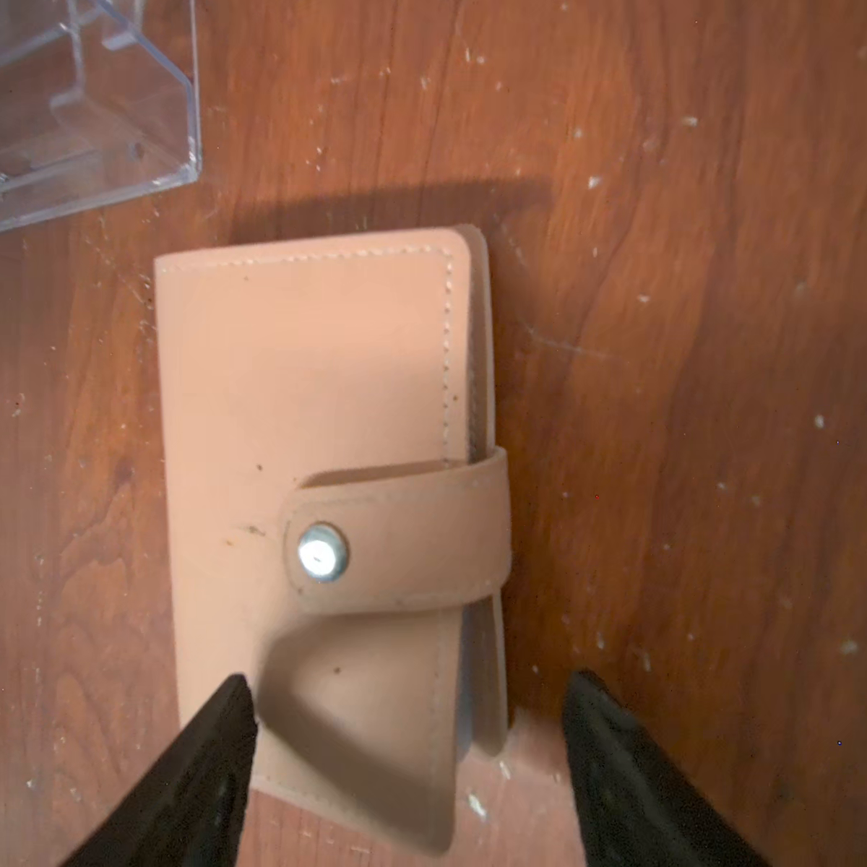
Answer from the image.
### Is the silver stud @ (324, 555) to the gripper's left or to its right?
Left.

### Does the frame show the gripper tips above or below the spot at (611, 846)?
Above.

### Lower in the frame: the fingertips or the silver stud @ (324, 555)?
The fingertips.

